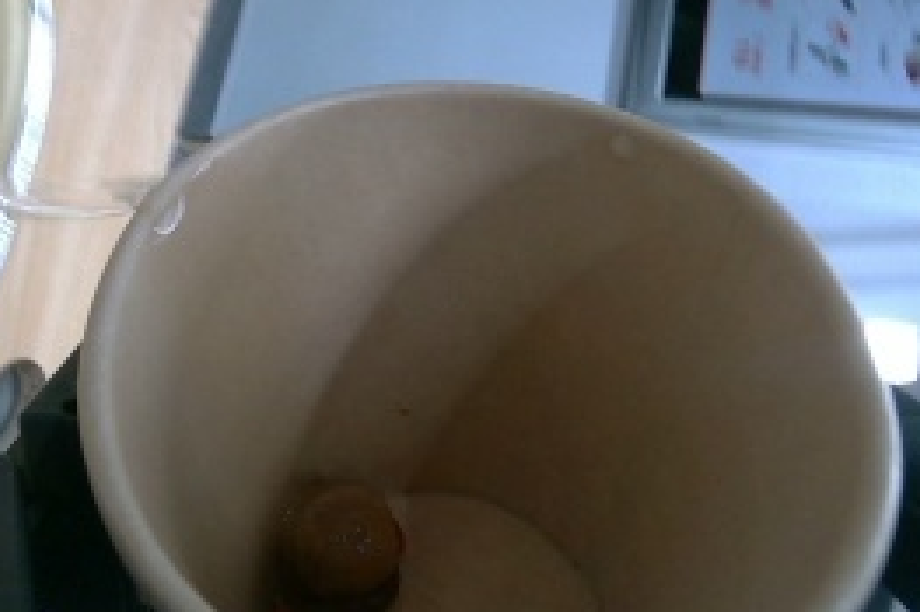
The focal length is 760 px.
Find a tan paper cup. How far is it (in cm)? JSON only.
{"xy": [494, 400], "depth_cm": 13.6}
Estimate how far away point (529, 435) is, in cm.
13.5
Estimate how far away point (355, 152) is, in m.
0.096
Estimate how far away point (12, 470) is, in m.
0.068
